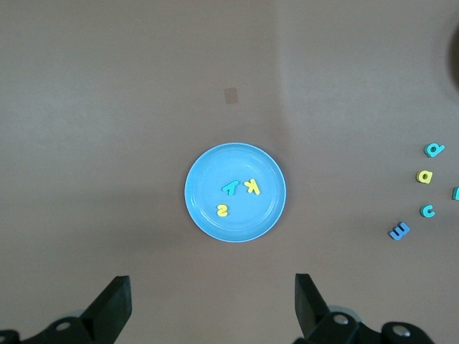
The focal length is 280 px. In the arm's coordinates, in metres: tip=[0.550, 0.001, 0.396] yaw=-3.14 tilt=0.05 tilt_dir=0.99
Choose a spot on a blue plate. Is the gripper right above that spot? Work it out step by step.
Blue plate: pixel (234, 184)
Spot straight below the gripper: (232, 180)
Gap right in the image ≈ 0.005 m
Gap up in the image ≈ -0.008 m
Image right, in the arm's axes = (cos(yaw), sin(yaw)) = (cos(-3.14), sin(-3.14)) = (-1.000, -0.002)
Image up, in the arm's axes = (-sin(yaw), cos(yaw)) = (0.002, -1.000)
Move = gap right × image right + gap up × image up = 0.005 × (-1.000, -0.002) + (-0.008) × (0.002, -1.000) = (-0.005, 0.008) m
Target = tip + move = (0.550, 0.001) + (-0.005, 0.008) = (0.545, 0.009) m
Length of the move = √((-0.005)² + 0.008²) = 0.009 m
Lined up (within 0.02 m)? 0.009 < 0.02, so yes
